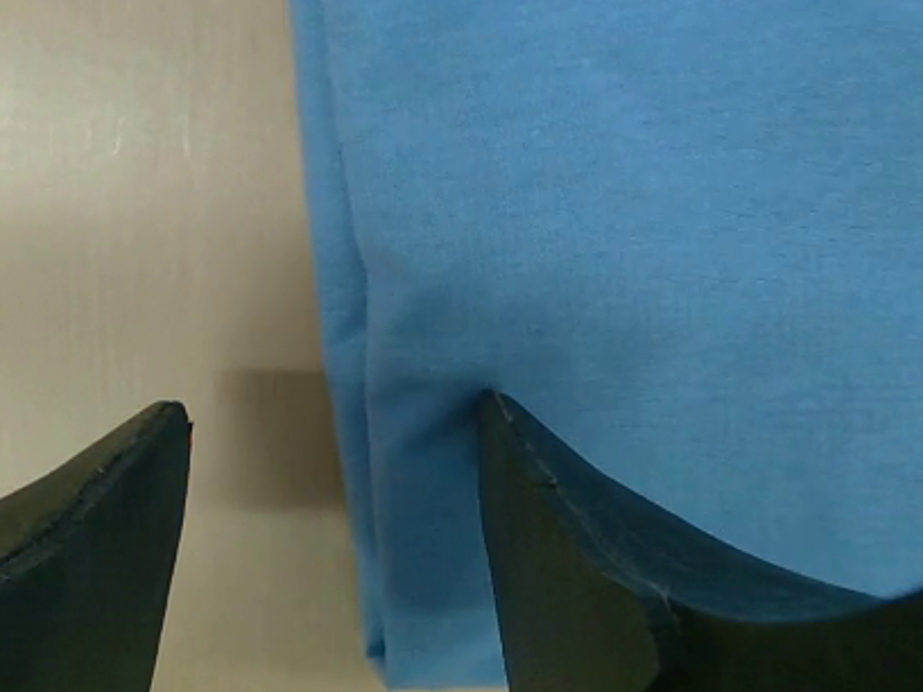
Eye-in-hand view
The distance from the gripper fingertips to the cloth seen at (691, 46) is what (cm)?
9 centimeters

